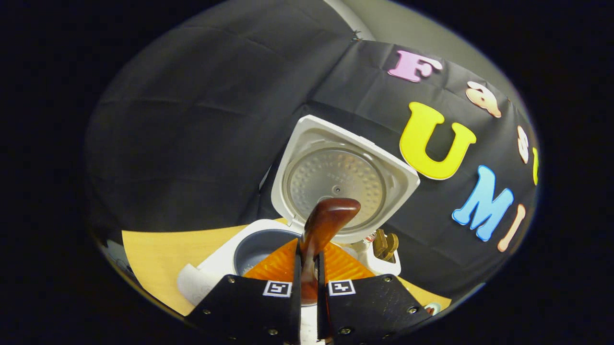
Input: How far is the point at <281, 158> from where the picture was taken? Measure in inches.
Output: 31.8 in
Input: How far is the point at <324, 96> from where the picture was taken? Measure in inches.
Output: 26.2 in
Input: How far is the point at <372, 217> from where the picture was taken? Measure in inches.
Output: 10.2 in
